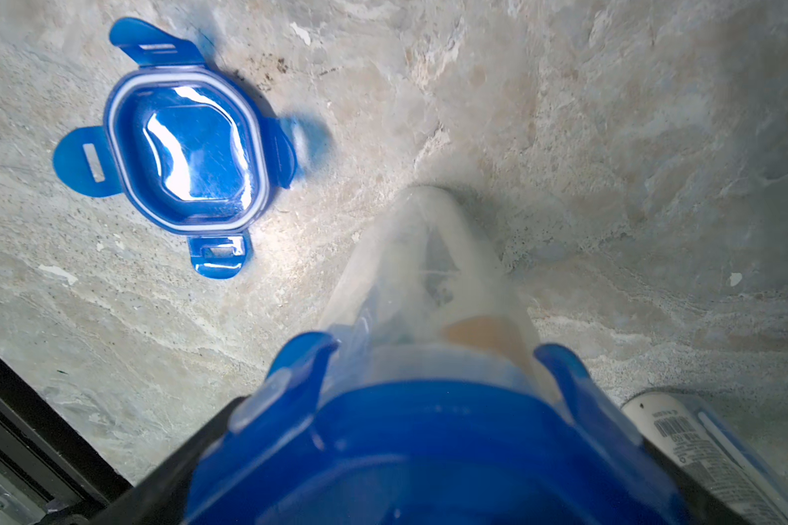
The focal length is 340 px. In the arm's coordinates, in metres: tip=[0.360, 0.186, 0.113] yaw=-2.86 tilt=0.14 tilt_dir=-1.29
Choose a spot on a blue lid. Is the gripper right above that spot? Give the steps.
Blue lid: pixel (187, 147)
Spot straight below the gripper: (409, 249)
Error right in the image ~ -0.122 m
Error up in the image ~ 0.056 m
Image right, in the arm's axes = (cos(yaw), sin(yaw)) = (cos(-2.86), sin(-2.86)) = (-0.961, -0.278)
Image up, in the arm's axes = (-sin(yaw), cos(yaw)) = (0.278, -0.961)
Move = error right * image right + error up * image up = -0.122 * (-0.961, -0.278) + 0.056 * (0.278, -0.961) = (0.133, -0.020) m
New position = tip + move = (0.360, 0.186) + (0.133, -0.020) = (0.493, 0.166) m
Distance to move = sqrt(0.133**2 + (-0.020)**2) = 0.134 m
Lined up (within 0.02 m)? 0.134 >= 0.02, so no
